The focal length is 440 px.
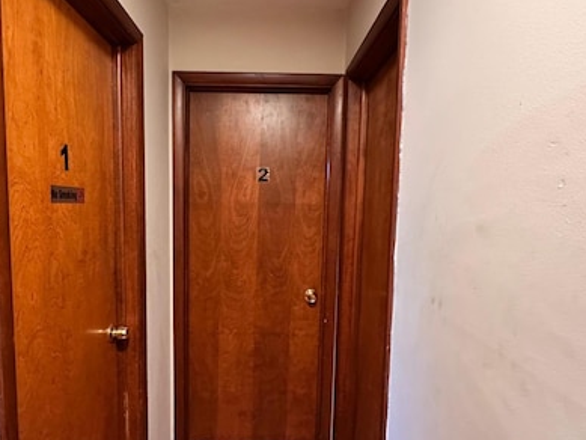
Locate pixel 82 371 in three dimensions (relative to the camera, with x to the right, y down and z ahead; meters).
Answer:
(-0.65, 0.47, 1.30)

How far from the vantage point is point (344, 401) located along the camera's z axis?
2147 mm

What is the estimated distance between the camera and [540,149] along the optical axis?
2.09 feet

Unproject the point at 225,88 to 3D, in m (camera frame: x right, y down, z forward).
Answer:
(-0.35, -0.66, 2.22)

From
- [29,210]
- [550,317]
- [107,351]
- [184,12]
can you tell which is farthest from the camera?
[184,12]

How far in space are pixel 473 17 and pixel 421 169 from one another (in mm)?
371

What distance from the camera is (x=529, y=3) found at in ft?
2.21

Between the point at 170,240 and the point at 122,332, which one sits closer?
the point at 122,332

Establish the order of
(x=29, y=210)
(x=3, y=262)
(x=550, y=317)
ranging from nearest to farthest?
(x=550, y=317) → (x=3, y=262) → (x=29, y=210)

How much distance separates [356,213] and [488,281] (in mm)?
1357

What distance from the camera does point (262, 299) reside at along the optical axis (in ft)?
7.60

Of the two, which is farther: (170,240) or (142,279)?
(170,240)

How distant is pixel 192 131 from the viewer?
2245 millimetres

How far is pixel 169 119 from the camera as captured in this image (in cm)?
212

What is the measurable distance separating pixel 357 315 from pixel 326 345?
0.97 ft

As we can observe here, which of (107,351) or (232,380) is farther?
(232,380)

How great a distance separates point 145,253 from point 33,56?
841 millimetres

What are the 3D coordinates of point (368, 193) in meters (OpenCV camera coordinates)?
(0.33, -0.11, 2.01)

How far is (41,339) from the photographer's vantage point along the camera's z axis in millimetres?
1064

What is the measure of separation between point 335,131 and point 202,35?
80 centimetres

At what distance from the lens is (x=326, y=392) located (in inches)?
89.7

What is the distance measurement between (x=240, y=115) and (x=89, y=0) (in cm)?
105

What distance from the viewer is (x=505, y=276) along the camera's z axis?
0.71 meters
